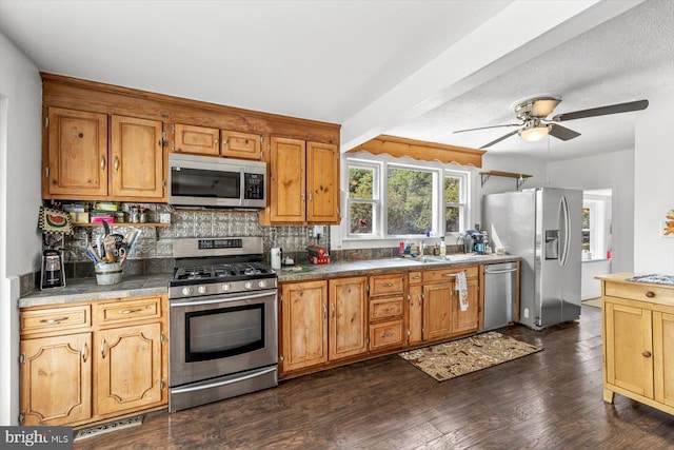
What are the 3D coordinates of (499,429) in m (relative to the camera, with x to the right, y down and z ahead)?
(1.07, 1.35, 1.99)

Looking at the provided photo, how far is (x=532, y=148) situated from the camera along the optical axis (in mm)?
4383

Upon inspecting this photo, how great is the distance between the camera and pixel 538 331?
12.5 feet

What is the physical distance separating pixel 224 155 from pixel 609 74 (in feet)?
10.3

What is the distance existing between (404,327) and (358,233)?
1.25 m

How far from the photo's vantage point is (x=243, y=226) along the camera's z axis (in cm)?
306

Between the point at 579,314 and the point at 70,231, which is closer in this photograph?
the point at 70,231

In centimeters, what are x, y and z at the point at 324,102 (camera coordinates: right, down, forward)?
(-11, -109, 270)

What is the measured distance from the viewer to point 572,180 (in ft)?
17.0

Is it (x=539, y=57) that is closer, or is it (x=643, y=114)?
(x=539, y=57)

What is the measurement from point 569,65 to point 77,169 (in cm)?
365

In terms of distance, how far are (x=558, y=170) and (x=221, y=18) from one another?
593 cm

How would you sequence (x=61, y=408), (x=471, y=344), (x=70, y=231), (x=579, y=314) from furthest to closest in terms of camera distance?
(x=579, y=314)
(x=471, y=344)
(x=70, y=231)
(x=61, y=408)

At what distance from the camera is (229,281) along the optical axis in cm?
236

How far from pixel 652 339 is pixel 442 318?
1.69m

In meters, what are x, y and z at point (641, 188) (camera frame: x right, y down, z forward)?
(2.64, -0.32, 2.61)

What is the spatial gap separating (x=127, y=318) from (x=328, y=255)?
185 centimetres

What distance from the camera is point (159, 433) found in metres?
1.97

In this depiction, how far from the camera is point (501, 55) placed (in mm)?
1530

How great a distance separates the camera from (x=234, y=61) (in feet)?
6.61

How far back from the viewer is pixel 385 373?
9.03 ft

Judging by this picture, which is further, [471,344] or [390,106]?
[471,344]

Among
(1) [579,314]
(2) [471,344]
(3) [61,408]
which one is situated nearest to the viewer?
(3) [61,408]
